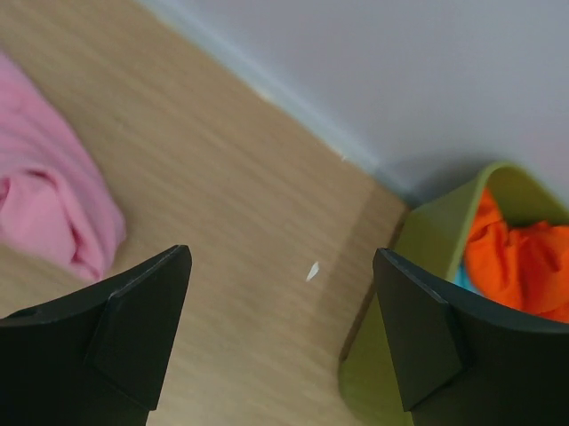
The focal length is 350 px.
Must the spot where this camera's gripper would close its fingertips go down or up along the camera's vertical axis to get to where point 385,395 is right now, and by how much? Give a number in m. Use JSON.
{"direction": "down", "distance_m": 0.168}

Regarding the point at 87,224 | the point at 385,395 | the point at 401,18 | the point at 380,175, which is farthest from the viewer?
the point at 380,175

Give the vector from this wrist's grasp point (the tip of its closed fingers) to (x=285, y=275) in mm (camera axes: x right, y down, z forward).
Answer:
(3, 66, 313)

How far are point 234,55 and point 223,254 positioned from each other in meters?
0.303

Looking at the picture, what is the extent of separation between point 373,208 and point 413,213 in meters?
0.061

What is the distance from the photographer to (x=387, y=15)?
384mm

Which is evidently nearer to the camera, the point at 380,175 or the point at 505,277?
the point at 505,277

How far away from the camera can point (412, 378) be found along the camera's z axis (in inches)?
4.15

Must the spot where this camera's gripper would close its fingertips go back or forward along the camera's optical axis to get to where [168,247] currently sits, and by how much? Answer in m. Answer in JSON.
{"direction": "forward", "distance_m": 0.262}

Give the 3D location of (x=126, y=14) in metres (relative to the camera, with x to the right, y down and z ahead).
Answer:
(-0.215, -0.268, 0.466)

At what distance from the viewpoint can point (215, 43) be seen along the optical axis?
51.6cm

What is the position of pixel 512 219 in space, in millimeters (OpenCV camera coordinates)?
(333, 10, 506)

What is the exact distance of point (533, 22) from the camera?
33.0 cm

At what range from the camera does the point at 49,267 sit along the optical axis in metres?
0.358

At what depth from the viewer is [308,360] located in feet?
1.463

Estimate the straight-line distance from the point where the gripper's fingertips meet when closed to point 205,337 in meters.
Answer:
0.297

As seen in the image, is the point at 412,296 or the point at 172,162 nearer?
the point at 412,296

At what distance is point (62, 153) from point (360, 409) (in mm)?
437

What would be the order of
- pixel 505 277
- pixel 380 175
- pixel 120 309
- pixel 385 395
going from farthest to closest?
1. pixel 380 175
2. pixel 505 277
3. pixel 385 395
4. pixel 120 309

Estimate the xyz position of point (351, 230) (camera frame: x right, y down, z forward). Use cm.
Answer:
(9.9, 2.7, 52.4)

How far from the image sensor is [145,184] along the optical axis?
1.376 ft

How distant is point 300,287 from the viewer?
18.39 inches

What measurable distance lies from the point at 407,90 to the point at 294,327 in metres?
0.340

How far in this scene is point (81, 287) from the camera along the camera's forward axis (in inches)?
14.37

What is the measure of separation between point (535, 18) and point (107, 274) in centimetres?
50.3

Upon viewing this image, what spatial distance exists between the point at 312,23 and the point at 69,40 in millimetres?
302

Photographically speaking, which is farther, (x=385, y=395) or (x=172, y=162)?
(x=172, y=162)
